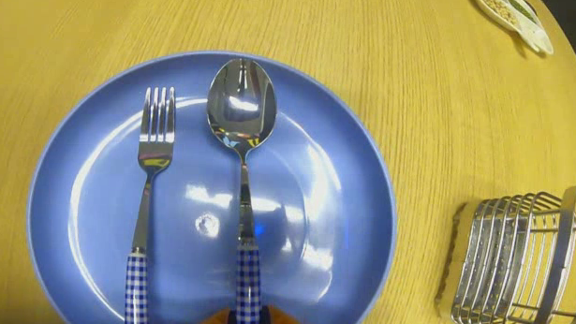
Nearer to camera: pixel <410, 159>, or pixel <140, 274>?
Pixel <140, 274>
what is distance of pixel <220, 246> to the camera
Approximately 16.1 cm
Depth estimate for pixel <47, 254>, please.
Approximately 12.1 cm
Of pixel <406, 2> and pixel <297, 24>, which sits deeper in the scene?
Pixel <406, 2>
